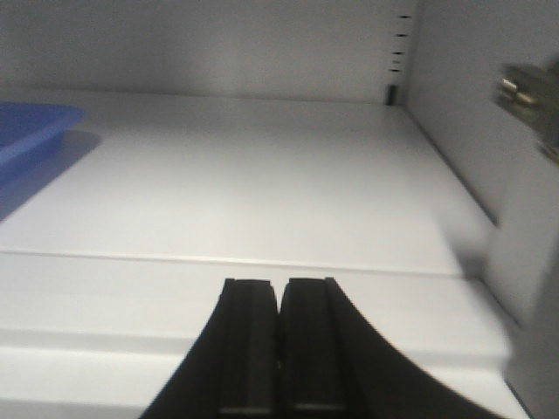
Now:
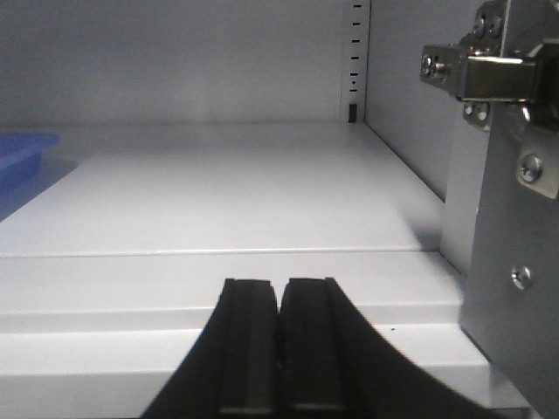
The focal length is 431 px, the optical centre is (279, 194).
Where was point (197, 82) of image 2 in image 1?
[228, 50]
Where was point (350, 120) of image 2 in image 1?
[387, 103]
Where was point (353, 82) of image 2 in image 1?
[395, 61]
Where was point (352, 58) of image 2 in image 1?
[397, 35]
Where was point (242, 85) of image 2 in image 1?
[275, 57]
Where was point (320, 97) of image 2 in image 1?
[358, 75]
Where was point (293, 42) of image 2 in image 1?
[334, 13]
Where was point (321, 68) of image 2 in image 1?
[362, 44]
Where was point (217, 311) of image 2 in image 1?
on the gripper
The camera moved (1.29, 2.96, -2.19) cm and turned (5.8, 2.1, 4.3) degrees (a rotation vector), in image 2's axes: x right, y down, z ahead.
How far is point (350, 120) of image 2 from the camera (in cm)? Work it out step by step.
Same point in image 1: (387, 103)
Lens distortion: small
With the camera's turn undone = (387, 103) rotated by (-5.8, -2.1, -4.3) degrees = (363, 141)
Parallax in y = 141 − 120 = 21 px
Pixels from centre = 141 − 194 = -53 px
Depth = (focal length × move down − pixels from centre × move ahead) ÷ parallax = (431 × 2.96 − (-53) × (-2.19)) ÷ 21 = (1275.76 − 116.07) ÷ 21 = 1159.69 ÷ 21 = 55.2 cm
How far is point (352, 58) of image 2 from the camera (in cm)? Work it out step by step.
Same point in image 1: (397, 35)
Lens distortion: small
With the camera's turn undone = (397, 35) rotated by (-5.8, -2.1, -4.3) degrees = (367, 77)
Parallax in y = 77 − 58 = 19 px
Pixels from centre = 77 − 194 = -117 px
Depth = (focal length × move down − pixels from centre × move ahead) ÷ parallax = (431 × 2.96 − (-117) × (-2.19)) ÷ 19 = (1275.76 − 256.23) ÷ 19 = 1019.53 ÷ 19 = 53.7 cm
